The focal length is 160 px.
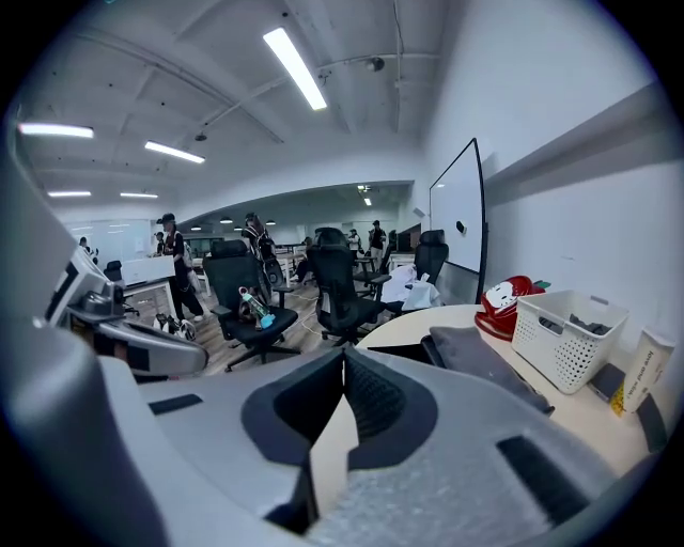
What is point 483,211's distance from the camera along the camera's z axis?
2.481ft

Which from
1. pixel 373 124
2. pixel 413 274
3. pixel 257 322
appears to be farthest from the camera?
pixel 373 124

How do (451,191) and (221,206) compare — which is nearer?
(451,191)

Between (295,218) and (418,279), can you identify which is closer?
(418,279)

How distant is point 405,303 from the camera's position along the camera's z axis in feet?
4.17

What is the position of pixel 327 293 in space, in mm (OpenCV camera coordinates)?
(-122, 182, 1239)

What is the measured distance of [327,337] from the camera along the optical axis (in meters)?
1.69

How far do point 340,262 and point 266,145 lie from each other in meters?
3.94

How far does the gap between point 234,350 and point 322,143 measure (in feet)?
12.26

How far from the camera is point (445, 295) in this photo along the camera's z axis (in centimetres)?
204.3

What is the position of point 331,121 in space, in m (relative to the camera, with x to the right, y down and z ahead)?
(-0.221, -2.887, 2.465)

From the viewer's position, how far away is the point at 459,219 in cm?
108.7

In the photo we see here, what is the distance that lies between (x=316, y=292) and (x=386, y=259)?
162.1 cm

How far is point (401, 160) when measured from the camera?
8.041 feet

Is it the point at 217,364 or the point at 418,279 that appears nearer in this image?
the point at 217,364

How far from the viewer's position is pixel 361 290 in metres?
3.09

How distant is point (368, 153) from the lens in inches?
101.94

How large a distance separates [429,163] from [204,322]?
13.395ft

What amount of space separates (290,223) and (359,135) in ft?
10.56

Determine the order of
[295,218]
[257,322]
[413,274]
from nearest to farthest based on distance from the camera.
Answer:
1. [257,322]
2. [413,274]
3. [295,218]

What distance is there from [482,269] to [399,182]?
7.892 ft

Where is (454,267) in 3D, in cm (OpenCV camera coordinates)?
(136.3, -2.8, 174.2)

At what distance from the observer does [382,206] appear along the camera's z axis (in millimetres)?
4668
